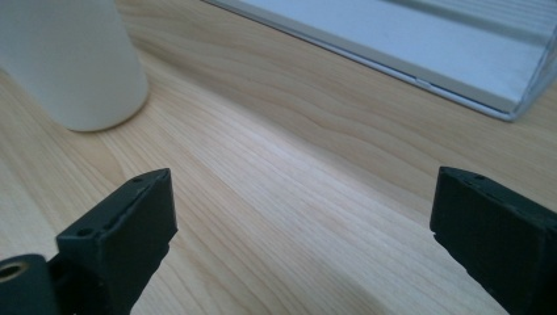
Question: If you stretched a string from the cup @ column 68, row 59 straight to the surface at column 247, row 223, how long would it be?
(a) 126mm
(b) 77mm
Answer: (a)

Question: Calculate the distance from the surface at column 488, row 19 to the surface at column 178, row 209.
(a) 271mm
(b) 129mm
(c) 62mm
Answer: (a)

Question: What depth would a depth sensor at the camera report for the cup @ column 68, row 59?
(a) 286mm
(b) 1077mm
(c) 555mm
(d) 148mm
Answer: (d)

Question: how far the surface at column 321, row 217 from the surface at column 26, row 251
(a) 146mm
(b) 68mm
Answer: (a)

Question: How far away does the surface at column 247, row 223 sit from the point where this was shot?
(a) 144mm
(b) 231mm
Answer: (a)

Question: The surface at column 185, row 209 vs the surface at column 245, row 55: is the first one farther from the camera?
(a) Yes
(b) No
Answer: (b)

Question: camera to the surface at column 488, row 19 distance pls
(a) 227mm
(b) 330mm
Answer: (a)

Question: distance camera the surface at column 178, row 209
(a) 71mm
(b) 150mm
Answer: (b)

